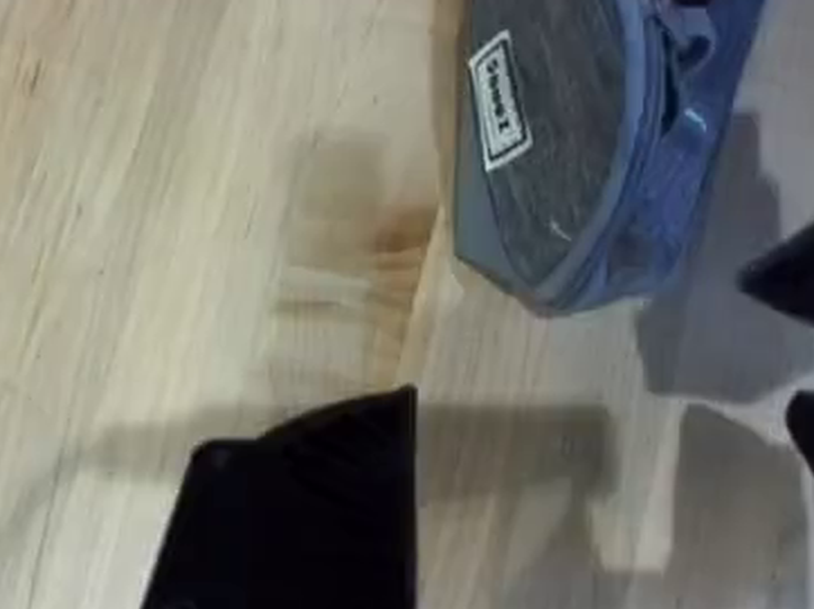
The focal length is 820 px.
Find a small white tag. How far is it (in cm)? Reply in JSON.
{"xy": [504, 133], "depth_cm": 24.6}
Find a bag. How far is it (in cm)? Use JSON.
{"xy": [603, 66], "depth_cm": 21.0}
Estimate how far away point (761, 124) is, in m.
0.29
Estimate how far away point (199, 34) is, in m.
0.29
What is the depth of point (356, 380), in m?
0.27
